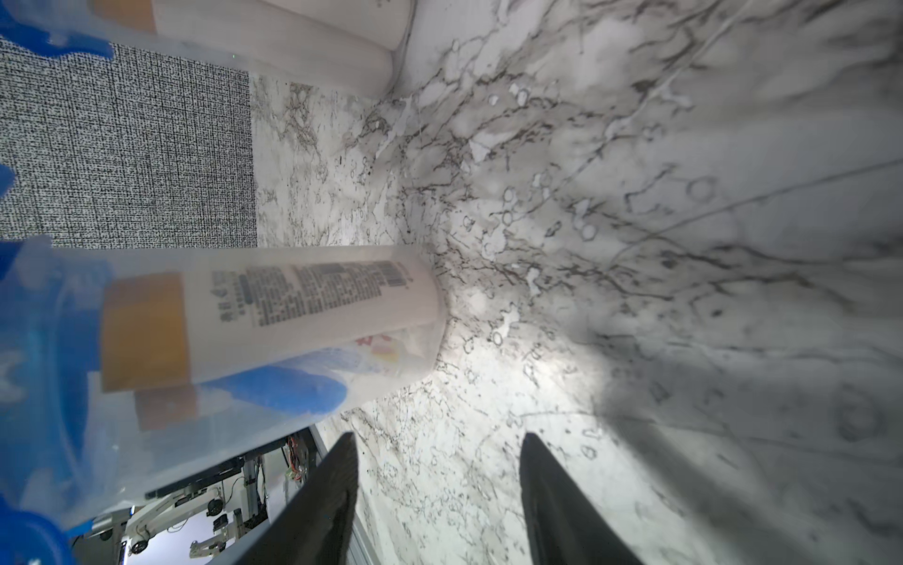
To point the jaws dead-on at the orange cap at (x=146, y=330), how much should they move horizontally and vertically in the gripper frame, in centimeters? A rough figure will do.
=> It's 8 centimeters left and 4 centimeters up in the gripper's frame.
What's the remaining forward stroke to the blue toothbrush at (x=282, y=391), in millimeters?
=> Around 19 millimeters to go.
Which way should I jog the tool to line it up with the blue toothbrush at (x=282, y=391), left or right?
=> I'm going with left.
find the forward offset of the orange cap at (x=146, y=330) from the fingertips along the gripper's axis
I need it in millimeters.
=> That'd be 9 millimeters.
